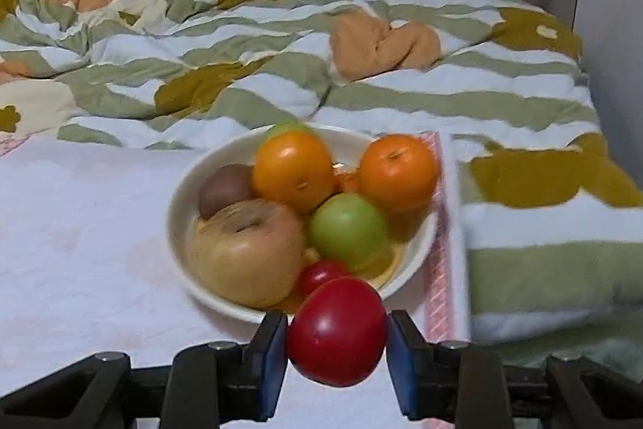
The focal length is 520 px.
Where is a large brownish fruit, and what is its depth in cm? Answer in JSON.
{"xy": [248, 250], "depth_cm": 30.6}
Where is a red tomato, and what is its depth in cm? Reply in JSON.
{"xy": [336, 338], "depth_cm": 13.3}
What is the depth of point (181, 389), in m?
0.08
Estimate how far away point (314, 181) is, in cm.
35.3
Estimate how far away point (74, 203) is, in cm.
42.9
